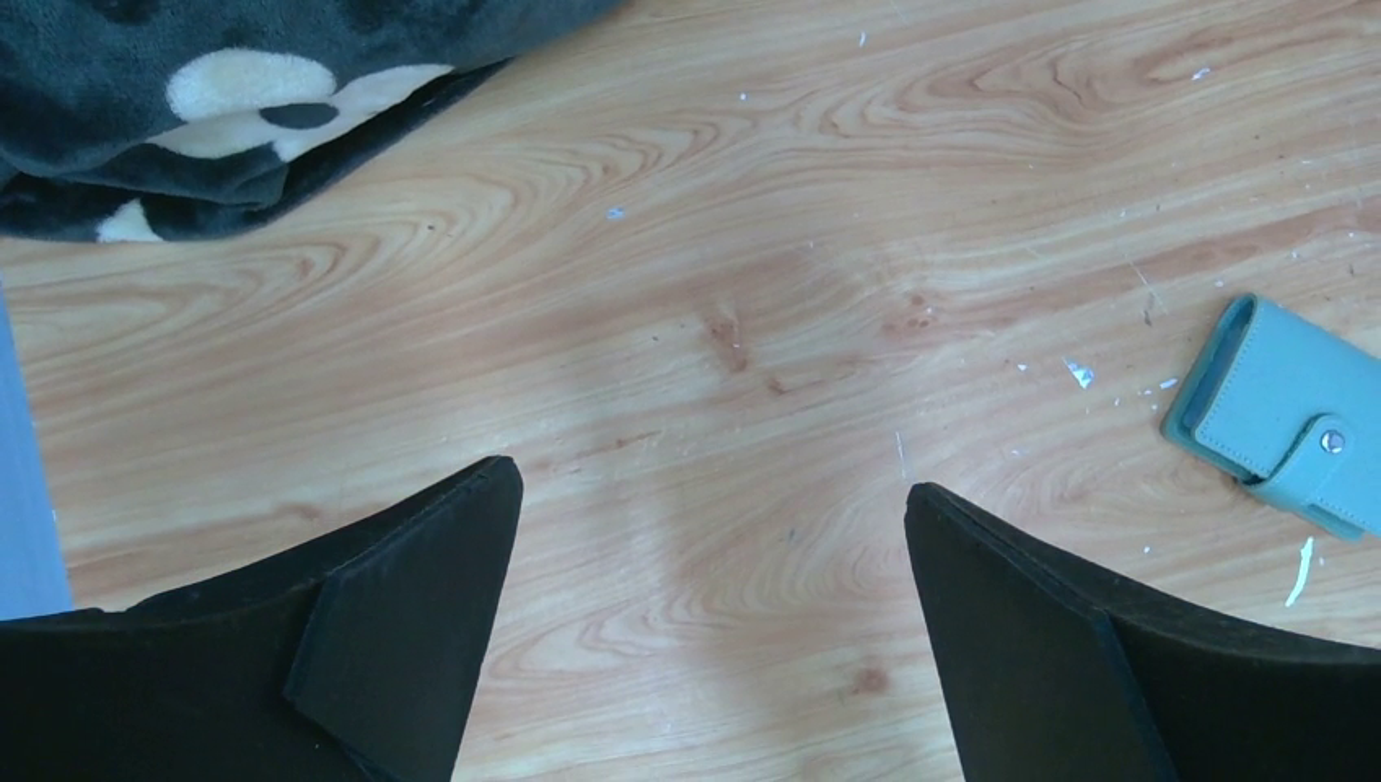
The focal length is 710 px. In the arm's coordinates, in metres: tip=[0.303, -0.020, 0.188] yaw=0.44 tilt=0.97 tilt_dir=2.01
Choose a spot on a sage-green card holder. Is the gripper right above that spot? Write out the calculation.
Sage-green card holder: at (1272, 416)
Going straight down, the gripper lands at: (705, 474)
Gap right in the image ≈ 0.250 m
Gap up in the image ≈ 0.031 m
Image right, in the arm's axes = (cos(yaw), sin(yaw)) = (cos(0.44), sin(0.44)) = (0.905, 0.426)
Image up, in the arm's axes = (-sin(yaw), cos(yaw)) = (-0.426, 0.905)
Move = gap right × image right + gap up × image up = 0.250 × (0.905, 0.426) + 0.031 × (-0.426, 0.905) = (0.213, 0.135) m
New position = tip + move = (0.303, -0.020) + (0.213, 0.135) = (0.516, 0.115) m
Distance to move = √(0.213² + 0.135²) = 0.252 m
Lined up (within 0.02 m)? 0.252 ≥ 0.02, so no
